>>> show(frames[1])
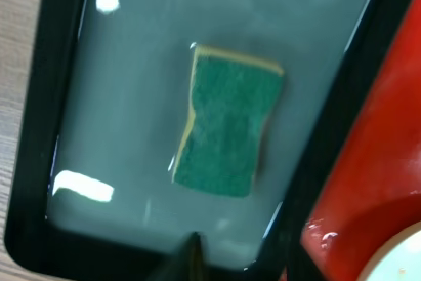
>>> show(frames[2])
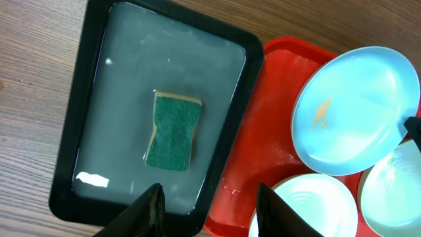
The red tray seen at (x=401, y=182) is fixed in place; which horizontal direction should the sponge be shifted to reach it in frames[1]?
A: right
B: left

A

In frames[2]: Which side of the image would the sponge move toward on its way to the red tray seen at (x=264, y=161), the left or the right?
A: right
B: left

A

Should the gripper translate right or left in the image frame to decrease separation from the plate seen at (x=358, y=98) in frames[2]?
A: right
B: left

A

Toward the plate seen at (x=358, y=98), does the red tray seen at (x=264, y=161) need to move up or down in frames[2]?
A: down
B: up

B

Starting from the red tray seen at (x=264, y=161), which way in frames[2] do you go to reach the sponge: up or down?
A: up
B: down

A

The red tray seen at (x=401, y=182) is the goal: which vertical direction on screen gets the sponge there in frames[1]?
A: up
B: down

B

